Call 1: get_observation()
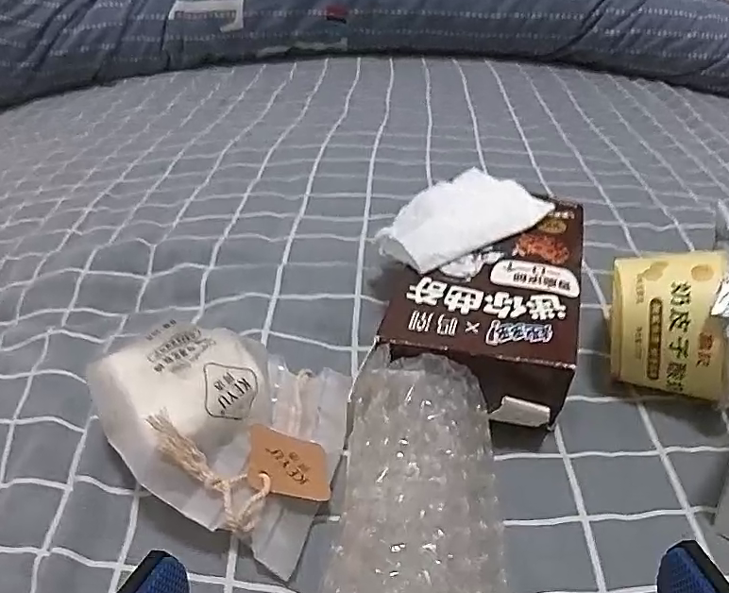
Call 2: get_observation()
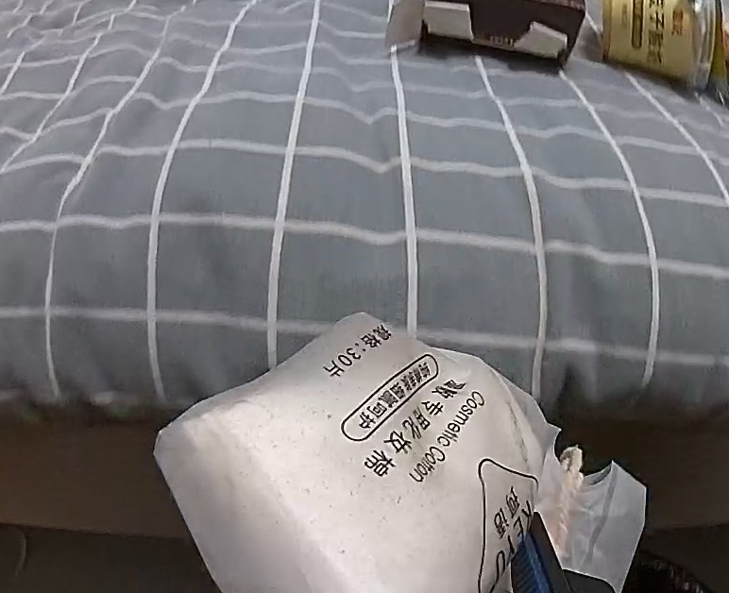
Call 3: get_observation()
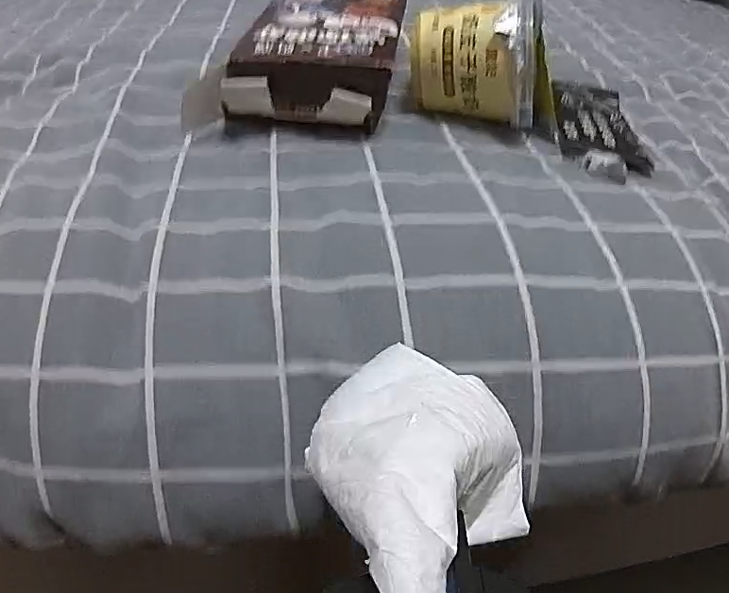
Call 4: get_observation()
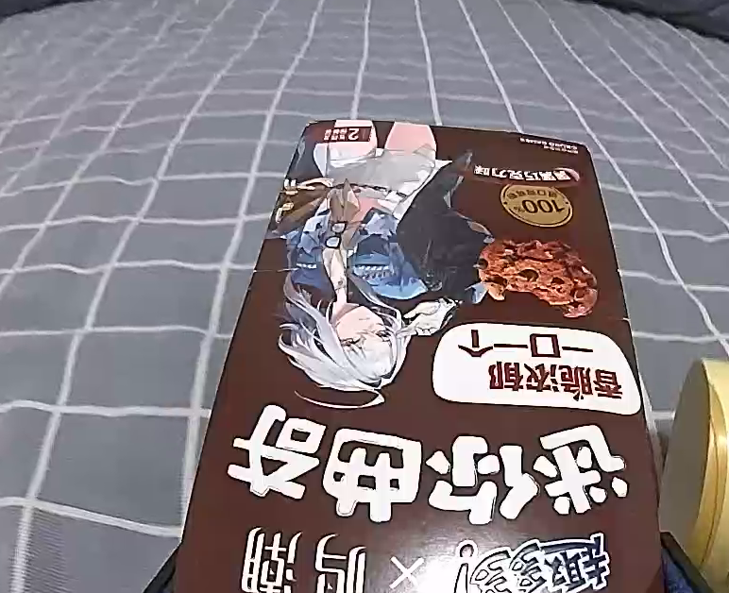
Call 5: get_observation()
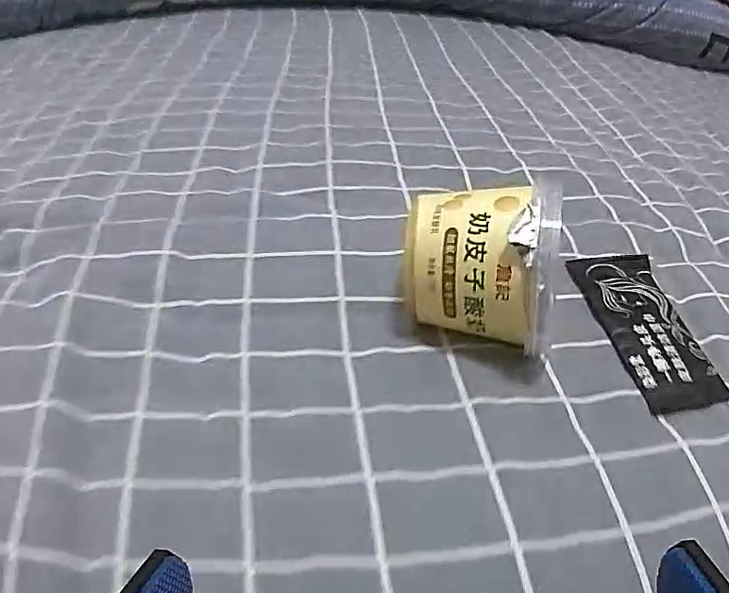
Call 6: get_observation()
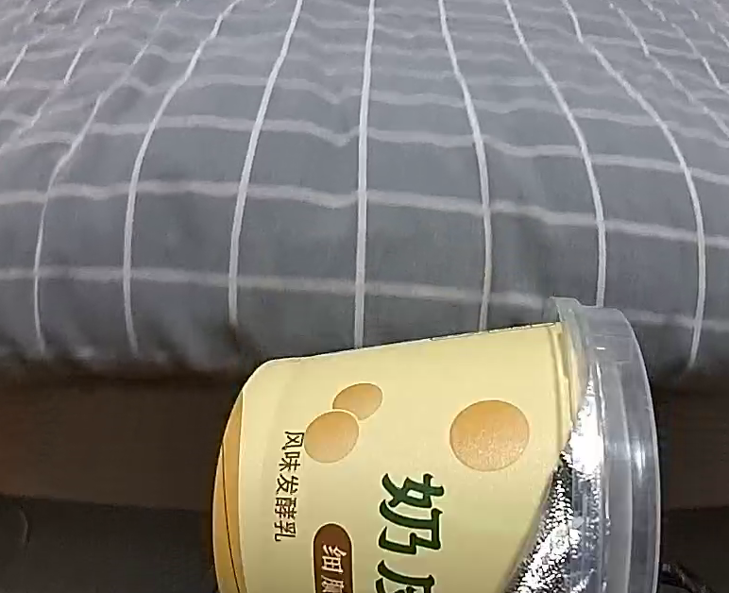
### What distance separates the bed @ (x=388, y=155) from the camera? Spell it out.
twenty-four centimetres

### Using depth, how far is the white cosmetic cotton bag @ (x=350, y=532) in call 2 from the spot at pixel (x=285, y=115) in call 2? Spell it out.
twenty-one centimetres

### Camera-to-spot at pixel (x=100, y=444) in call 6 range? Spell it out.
thirty-three centimetres

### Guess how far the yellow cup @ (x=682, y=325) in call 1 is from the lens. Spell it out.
twenty-four centimetres

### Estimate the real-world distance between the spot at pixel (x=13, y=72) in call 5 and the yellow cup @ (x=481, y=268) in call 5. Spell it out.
seventy-three centimetres

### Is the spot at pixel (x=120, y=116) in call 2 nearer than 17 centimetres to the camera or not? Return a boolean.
false

